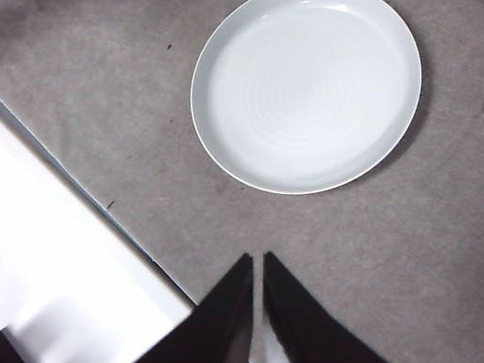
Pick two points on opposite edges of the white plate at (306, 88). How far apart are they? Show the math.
Real span: about 18.6 cm
Opposite edges: (200, 139), (411, 34)
Span in the image = sqrt((411 - 200)^2 + (139 - 34)^2) = 236 px
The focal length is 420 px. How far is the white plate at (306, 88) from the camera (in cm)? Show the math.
Distance = focal length * real span / span in the image = 420 * 18.6 / 236 = 33.1 cm
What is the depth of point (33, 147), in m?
0.42
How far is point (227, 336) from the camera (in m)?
0.08
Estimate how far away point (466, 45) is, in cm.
32.8
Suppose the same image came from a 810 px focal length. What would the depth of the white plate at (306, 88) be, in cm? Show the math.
Distance = focal length * real span / span in the image = 810 * 18.6 / 236 = 63.8 cm
